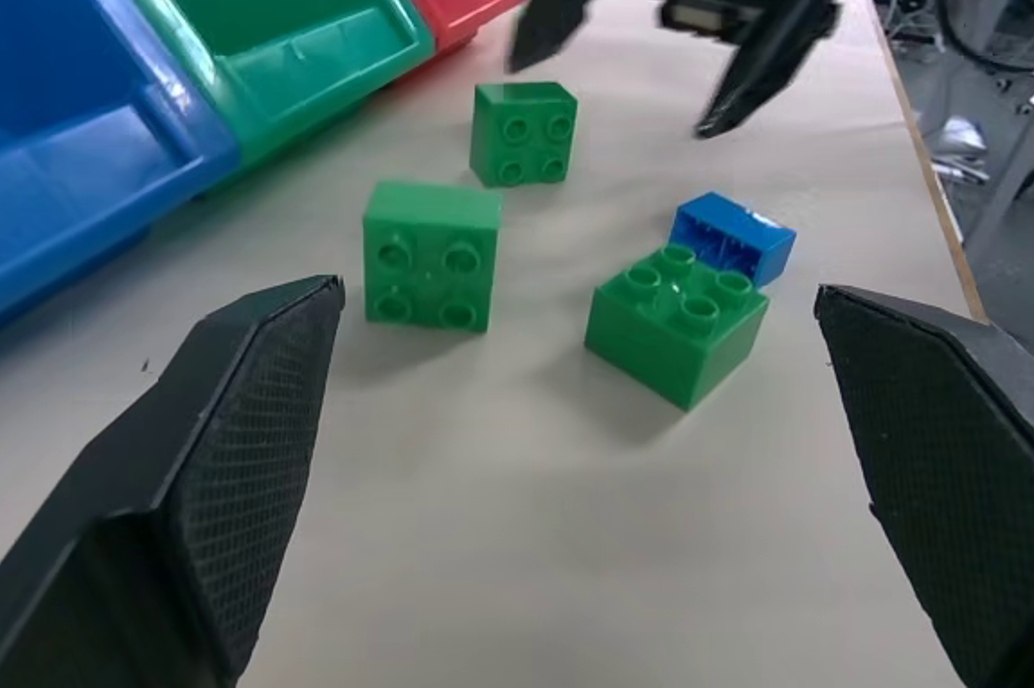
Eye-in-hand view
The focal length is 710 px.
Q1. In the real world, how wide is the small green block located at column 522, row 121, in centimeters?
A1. 3.5 centimetres

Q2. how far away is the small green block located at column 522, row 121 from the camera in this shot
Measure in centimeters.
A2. 24.2 centimetres

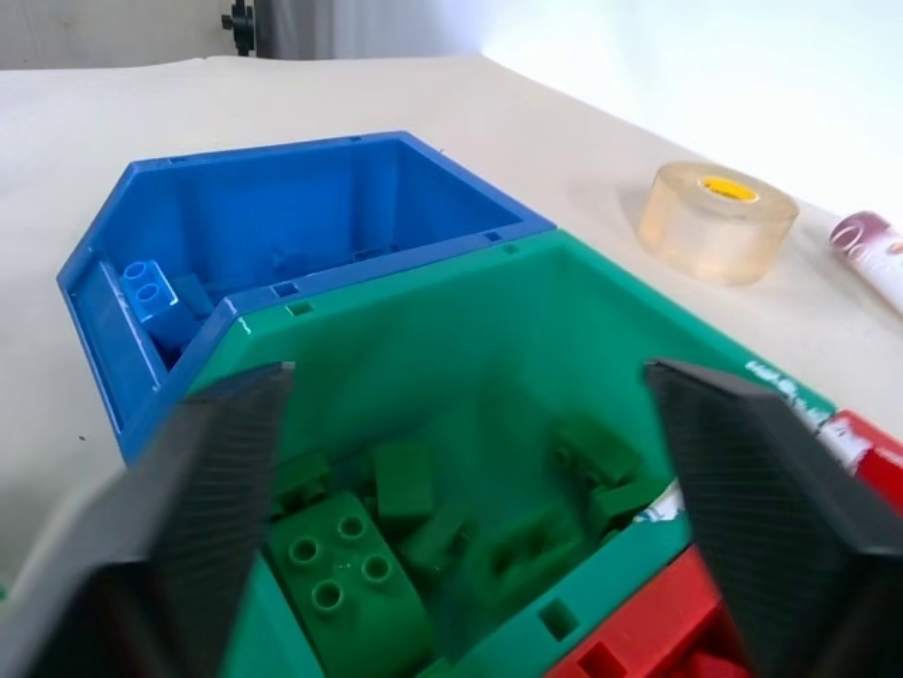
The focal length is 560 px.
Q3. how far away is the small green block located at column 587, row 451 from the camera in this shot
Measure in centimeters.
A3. 23.2 centimetres

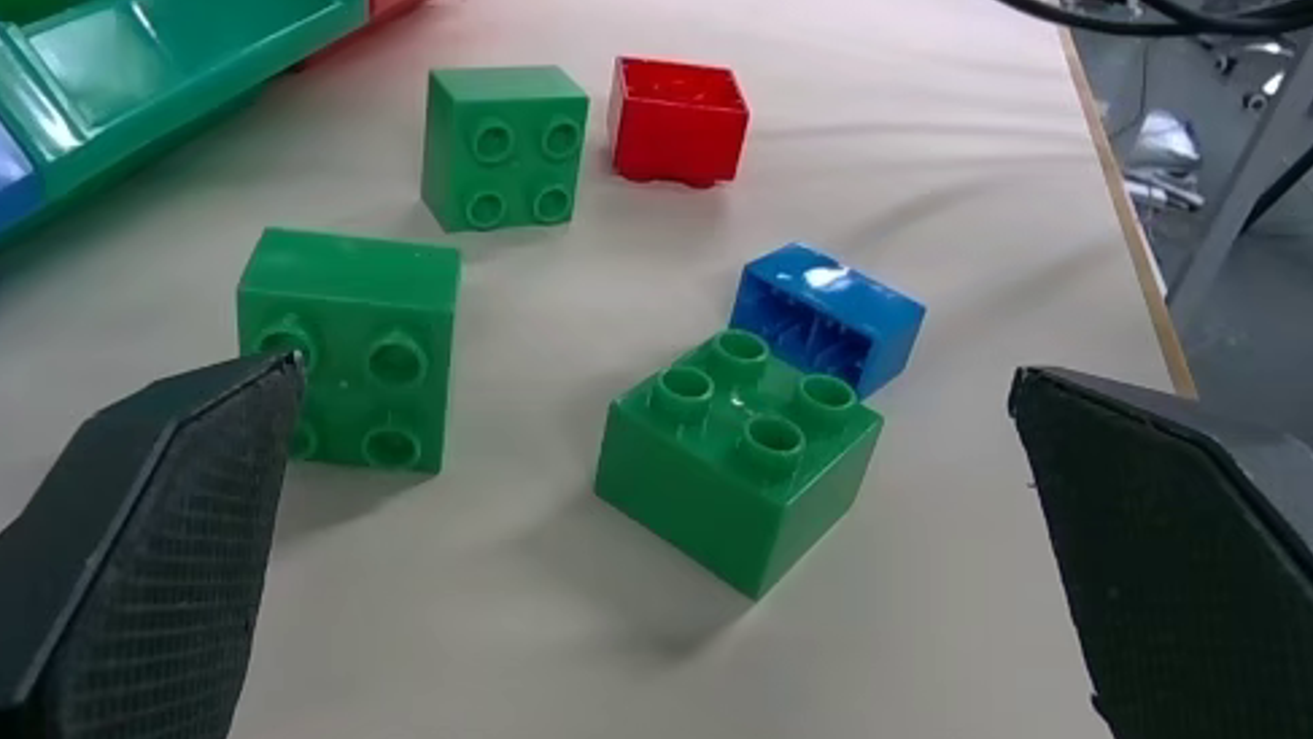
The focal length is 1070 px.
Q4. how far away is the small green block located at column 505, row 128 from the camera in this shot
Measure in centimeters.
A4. 23.0 centimetres

